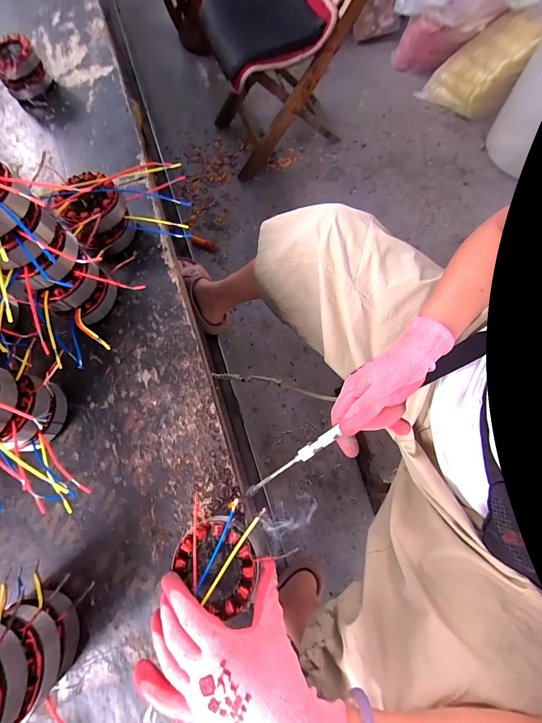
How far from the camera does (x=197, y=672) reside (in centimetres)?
25.9

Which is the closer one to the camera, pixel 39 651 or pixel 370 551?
pixel 39 651

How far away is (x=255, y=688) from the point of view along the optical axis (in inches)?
9.76

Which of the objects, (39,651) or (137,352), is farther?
(137,352)

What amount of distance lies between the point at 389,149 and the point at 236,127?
57.4 centimetres

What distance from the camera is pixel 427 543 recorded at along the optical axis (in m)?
0.402

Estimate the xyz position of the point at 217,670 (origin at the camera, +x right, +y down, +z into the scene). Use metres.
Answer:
(-0.042, 0.240, 0.253)

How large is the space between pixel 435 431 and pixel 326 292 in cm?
27.2

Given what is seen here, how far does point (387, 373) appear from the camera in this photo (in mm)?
309

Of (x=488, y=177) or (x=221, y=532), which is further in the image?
(x=488, y=177)

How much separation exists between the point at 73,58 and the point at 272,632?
0.981m

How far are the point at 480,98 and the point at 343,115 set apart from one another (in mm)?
462

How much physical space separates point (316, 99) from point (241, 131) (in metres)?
0.369

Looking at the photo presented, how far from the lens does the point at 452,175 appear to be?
1.119 m

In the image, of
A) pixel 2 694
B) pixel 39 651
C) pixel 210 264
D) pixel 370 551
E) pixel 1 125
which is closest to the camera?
pixel 2 694

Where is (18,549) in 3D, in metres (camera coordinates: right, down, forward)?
(-0.291, 0.215, 0.367)

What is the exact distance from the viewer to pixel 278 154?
1.151 m

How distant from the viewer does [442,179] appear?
1.115 metres

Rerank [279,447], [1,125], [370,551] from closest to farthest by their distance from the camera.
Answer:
1. [370,551]
2. [1,125]
3. [279,447]

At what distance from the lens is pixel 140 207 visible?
487 millimetres

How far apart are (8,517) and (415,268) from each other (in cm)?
64.5

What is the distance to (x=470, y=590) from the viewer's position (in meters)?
0.351

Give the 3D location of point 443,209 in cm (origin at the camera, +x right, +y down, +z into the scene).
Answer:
(60.9, -53.9, 109.8)
